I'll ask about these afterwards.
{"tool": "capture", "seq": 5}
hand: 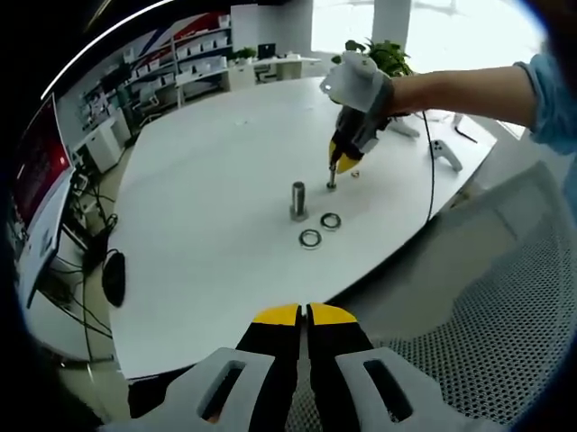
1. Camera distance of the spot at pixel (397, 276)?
0.260 m, roughly.
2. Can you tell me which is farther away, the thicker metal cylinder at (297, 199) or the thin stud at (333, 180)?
The thin stud is further away.
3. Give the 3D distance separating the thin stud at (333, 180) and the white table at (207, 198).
Around 0.255 m.
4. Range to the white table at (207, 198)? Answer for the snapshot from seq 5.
It's roughly 0.360 m from the lens.
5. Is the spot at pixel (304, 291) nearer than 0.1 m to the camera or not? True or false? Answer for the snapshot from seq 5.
False.
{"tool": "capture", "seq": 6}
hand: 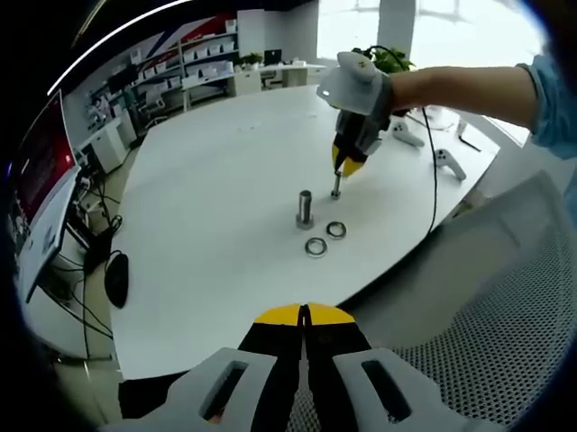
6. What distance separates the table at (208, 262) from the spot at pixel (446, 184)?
Around 0.608 m, point to point.
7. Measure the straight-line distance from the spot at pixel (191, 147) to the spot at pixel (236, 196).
The distance is about 0.351 m.
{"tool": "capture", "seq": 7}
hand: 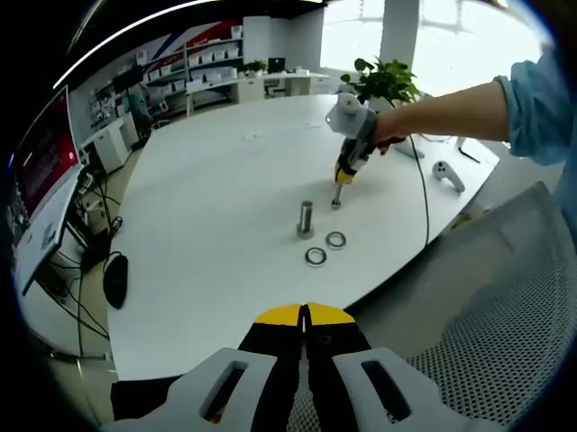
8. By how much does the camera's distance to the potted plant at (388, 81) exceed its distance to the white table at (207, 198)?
Approximately 0.281 m.
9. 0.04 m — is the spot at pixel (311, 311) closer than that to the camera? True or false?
False.
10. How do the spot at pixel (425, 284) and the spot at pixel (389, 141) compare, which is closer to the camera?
Should be the spot at pixel (425, 284).
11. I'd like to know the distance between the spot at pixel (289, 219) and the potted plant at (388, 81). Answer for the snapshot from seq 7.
Approximately 0.869 m.
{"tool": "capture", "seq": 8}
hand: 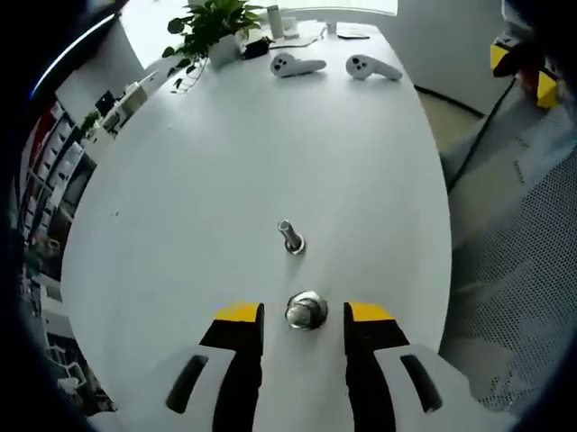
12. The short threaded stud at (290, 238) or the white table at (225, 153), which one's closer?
The short threaded stud, it seems.
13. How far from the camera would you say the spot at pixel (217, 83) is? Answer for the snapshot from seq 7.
Around 2.375 m.
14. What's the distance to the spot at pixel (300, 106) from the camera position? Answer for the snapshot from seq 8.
0.303 m, roughly.
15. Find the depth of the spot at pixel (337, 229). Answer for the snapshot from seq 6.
The depth is 0.324 m.
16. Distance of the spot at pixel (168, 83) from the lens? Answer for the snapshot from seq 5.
About 3.416 m.
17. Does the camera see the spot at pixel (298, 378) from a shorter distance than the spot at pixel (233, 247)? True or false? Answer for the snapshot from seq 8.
True.
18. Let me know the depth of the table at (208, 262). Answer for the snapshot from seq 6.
I'd say 0.284 m.
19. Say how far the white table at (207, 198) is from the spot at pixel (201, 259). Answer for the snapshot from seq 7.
Best guess: 0.161 m.
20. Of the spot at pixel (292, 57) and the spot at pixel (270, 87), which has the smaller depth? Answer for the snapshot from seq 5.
The spot at pixel (270, 87), it seems.
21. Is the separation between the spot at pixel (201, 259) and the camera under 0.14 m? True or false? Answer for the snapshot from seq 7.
False.
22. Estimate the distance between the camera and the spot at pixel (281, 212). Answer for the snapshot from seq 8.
Looks like 0.219 m.
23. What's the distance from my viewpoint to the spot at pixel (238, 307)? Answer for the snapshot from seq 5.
Depth: 0.235 m.
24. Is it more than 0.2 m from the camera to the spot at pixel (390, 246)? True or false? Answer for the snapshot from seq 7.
True.
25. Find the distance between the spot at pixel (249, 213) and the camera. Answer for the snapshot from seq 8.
Estimated at 0.225 m.
